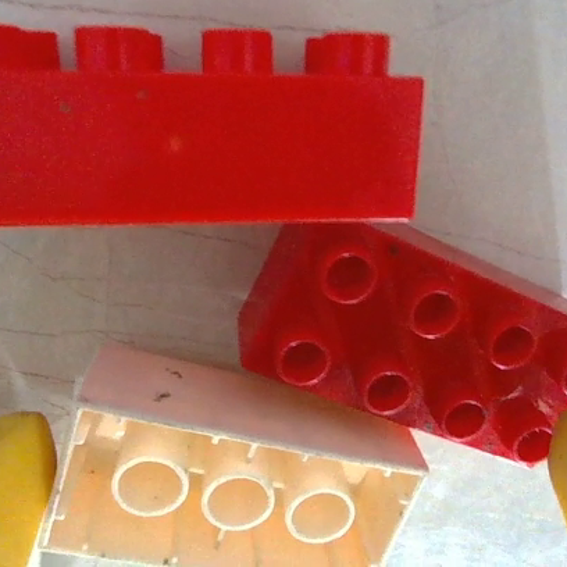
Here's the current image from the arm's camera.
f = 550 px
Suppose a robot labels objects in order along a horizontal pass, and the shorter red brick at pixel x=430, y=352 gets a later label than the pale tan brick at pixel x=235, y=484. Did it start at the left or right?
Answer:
left
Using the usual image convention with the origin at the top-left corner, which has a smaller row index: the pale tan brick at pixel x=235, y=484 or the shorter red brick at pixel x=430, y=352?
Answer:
the shorter red brick
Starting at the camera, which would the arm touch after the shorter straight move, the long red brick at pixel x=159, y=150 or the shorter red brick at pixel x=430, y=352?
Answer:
the long red brick
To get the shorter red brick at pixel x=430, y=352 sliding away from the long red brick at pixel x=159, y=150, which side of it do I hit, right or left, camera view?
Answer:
left
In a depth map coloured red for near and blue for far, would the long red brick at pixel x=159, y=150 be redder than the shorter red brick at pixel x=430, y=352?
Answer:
yes
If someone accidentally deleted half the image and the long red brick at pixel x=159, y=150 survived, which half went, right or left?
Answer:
right
